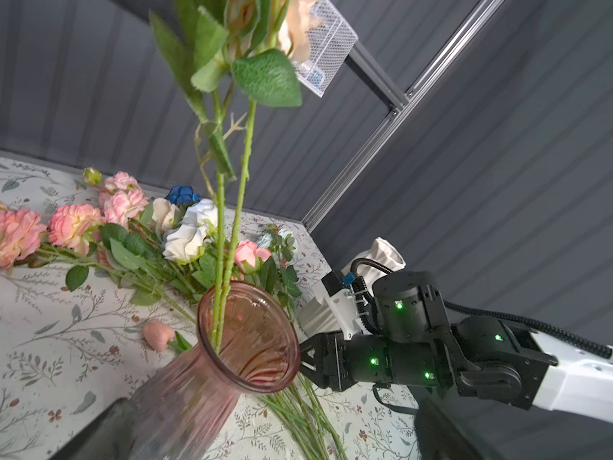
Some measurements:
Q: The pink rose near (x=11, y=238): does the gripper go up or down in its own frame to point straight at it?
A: Down
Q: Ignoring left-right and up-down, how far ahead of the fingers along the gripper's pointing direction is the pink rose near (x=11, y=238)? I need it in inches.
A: Roughly 10 in
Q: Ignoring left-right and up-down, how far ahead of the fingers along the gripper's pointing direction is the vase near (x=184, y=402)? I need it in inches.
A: Roughly 4 in
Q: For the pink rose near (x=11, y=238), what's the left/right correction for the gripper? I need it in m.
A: 0.30 m left
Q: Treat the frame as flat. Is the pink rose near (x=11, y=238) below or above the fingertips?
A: Above
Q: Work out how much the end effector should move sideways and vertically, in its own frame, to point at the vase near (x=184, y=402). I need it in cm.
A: 8 cm left, then 14 cm down
